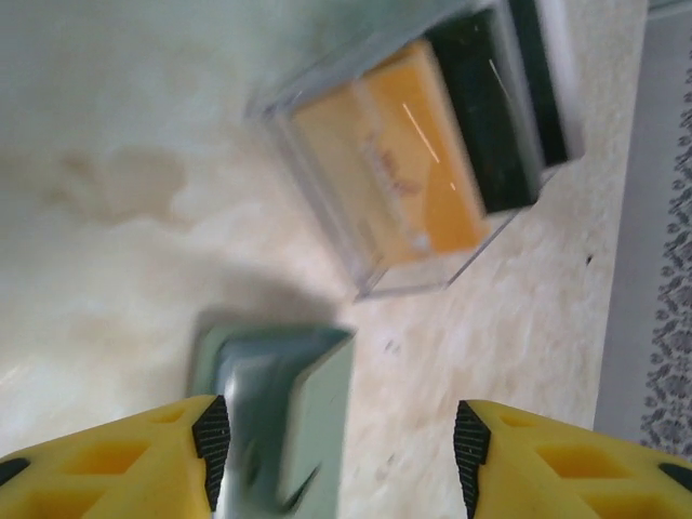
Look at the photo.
Estimate the distance between the camera and the surface at x=133, y=310. [mm]

146 mm

At what distance from the camera does the surface at x=277, y=127 appear, in mm?

179 mm

How far is the surface at x=397, y=90 from me, looking through this camera, in mm?

159 mm

Pick the farther one: the surface at x=427, y=134 or the surface at x=498, y=191.

the surface at x=498, y=191

What distance separates the surface at x=133, y=310 from the surface at x=498, y=191, in mm?

161 mm

Depth estimate for the surface at x=85, y=208, please. [mm]

134 mm

How far off is the surface at x=397, y=90 from the surface at x=277, y=127, in mm?

52 mm

